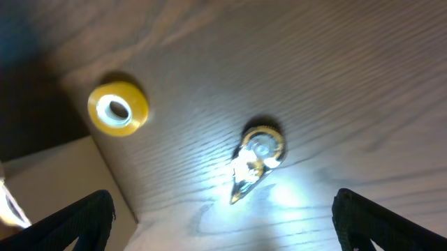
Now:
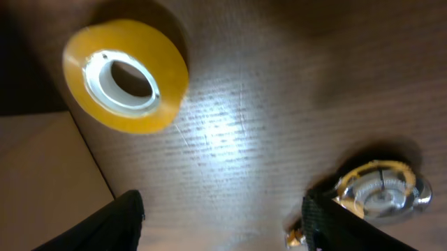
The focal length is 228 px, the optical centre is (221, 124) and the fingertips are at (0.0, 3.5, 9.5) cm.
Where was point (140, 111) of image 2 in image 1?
[124, 124]
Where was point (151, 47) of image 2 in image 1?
[126, 91]
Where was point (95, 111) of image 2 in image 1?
[103, 127]
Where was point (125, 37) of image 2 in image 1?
[115, 88]
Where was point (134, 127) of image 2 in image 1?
[121, 132]
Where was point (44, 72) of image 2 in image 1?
[79, 115]
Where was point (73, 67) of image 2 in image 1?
[92, 105]
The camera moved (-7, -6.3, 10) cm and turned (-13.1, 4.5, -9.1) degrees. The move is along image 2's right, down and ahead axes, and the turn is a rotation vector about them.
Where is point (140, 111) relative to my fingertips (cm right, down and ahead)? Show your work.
Same point in image 1: (124, 124)
Lens distortion: small
With the camera's turn undone = (124, 124) rotated by (13.1, -4.5, 9.1) degrees = (104, 52)
Shift in y = 52 - 111 = -59 px
Pixels from centre = 52 - 124 = -72 px
Depth = (focal length * move down - pixels from centre * move ahead) / shift = (228 * (-6.3) - (-72) * 10) / (-59) = (-1436.4 - (-720)) / (-59) = -716.4 / (-59) = 12.1 cm
Right of the camera = (x - centre x) * depth / focal length = (140 - 221) * 12.1 / 228 = -4.3 cm
Down from the camera = (y - centre y) * depth / focal length = (111 - 124) * 12.1 / 228 = -0.7 cm
Offset = (right, down, depth) - fingertips = (-4.3, -0.7, 12.1) - (0.0, 3.5, 9.5) = (-4.3, -4.2, 2.6) cm
If I closed now, would that point be between the fingertips? no
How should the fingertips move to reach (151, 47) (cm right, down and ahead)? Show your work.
Same point in image 1: (126, 91)
Lens distortion: small
With the camera's turn undone = (126, 91) rotated by (13.1, -4.5, 9.1) degrees = (108, 14)
Shift in x = 108 - 151 = -43 px
Pixels from centre = 108 - 221 = -113 px
Depth = (focal length * move right - pixels from centre * move ahead) / shift = (228 * (-7) - (-113) * 10) / (-43) = (-1596 - (-1130)) / (-43) = -466 / (-43) = 10.8 cm
Right of the camera = (x - centre x) * depth / focal length = (151 - 221) * 10.8 / 228 = -3.3 cm
Down from the camera = (y - centre y) * depth / focal length = (47 - 124) * 10.8 / 228 = -3.6 cm
Offset = (right, down, depth) - fingertips = (-3.3, -3.6, 10.8) - (0.0, 3.5, 9.5) = (-3.3, -7.1, 1.3) cm
If I closed now, would that point be between the fingertips? no
